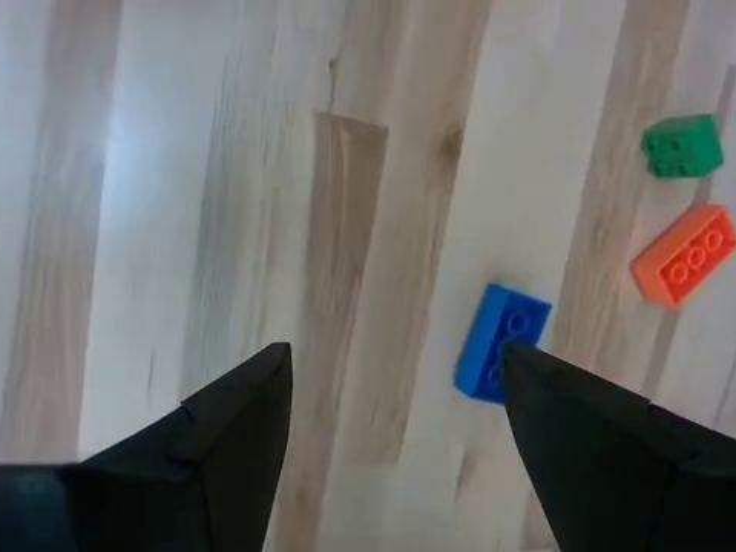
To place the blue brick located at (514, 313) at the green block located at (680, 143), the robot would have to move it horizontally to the right in the image.
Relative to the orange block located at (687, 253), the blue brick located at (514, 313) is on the left in the image.
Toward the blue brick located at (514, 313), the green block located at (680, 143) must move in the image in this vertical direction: down.
